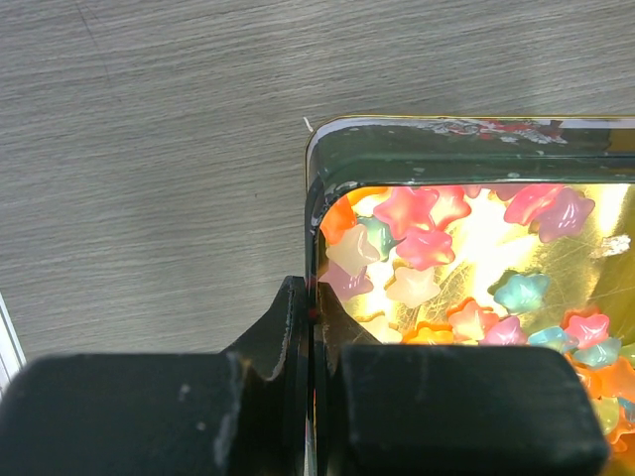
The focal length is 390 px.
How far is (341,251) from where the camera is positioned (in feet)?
0.487

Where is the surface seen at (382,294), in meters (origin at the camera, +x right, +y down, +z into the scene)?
(0.026, 0.022, 0.160)

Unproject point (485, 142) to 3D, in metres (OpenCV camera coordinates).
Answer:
(0.056, -0.033, 0.130)

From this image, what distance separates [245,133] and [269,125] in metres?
0.017

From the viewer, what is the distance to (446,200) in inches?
5.73

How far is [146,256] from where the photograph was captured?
0.278 m

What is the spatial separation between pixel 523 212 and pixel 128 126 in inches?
9.51

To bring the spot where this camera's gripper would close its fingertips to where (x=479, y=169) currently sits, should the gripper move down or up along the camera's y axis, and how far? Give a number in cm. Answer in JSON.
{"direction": "up", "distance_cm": 4.0}

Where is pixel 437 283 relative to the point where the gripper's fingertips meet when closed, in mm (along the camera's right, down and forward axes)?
(53, 0, 12)

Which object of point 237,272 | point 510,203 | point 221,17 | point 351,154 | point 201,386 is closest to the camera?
point 201,386

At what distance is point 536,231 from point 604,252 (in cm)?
3.4

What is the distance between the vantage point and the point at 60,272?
0.280 m

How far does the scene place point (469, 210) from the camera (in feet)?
0.487

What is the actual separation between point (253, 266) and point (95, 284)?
11.7 centimetres

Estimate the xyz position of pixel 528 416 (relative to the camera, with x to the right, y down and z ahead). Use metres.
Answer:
(0.017, 0.014, 0.031)

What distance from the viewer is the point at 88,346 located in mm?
294

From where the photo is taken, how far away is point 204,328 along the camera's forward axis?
29.2cm

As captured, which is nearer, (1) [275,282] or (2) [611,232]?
(2) [611,232]

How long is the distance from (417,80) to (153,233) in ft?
0.684

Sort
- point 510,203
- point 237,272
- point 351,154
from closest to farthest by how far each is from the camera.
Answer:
point 351,154, point 510,203, point 237,272

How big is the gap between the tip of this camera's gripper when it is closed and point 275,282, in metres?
0.139

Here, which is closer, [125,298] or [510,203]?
[510,203]

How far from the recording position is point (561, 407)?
0.031 m

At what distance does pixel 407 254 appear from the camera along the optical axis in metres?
0.154

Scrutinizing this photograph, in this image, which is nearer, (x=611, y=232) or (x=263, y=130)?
(x=611, y=232)

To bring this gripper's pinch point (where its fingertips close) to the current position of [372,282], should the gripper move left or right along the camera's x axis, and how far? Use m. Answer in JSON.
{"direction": "right", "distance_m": 0.025}

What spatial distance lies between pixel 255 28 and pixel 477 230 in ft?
0.625
